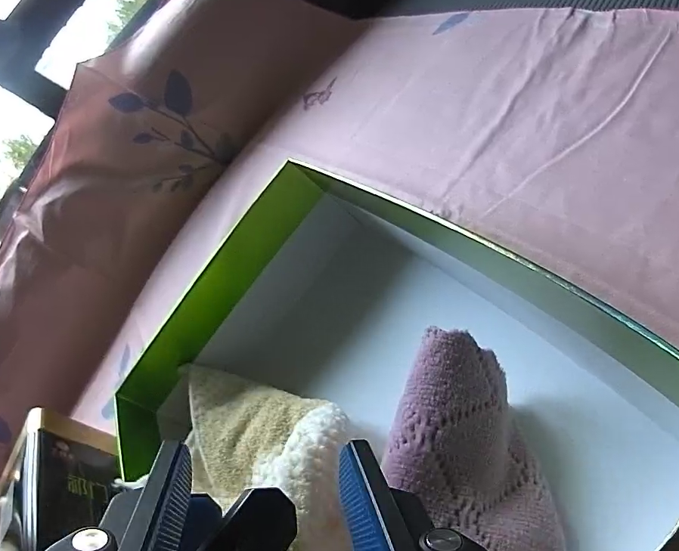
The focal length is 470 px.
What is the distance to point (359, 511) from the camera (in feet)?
0.31

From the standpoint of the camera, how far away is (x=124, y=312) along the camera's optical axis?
0.57 meters

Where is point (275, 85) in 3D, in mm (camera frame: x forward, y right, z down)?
(568, -75, -248)

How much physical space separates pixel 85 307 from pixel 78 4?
0.96 m

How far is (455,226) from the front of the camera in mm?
158

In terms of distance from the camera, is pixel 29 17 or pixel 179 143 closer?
pixel 179 143

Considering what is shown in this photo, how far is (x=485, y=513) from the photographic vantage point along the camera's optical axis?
0.13m

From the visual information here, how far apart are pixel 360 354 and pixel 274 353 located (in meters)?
0.07

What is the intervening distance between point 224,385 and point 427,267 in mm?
145

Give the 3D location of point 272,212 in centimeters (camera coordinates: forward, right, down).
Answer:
(29.0, -4.1, -4.0)

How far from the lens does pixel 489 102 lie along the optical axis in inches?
12.28

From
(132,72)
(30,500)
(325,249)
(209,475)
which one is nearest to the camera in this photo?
(30,500)

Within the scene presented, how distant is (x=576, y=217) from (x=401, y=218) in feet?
0.31

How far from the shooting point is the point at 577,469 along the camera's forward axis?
0.15 m

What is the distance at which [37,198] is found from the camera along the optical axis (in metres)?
0.58

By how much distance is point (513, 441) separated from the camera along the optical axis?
15.8cm

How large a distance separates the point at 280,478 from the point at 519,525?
0.09 meters

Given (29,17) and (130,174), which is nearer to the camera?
(130,174)

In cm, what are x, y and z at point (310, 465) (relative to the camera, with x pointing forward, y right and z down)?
(16.3, -1.0, 7.0)

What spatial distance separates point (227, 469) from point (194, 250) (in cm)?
30.3

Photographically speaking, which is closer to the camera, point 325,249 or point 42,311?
point 325,249

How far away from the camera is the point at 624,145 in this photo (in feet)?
0.71

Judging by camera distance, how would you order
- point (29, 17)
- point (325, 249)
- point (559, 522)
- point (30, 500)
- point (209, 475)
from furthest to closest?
1. point (29, 17)
2. point (325, 249)
3. point (209, 475)
4. point (30, 500)
5. point (559, 522)
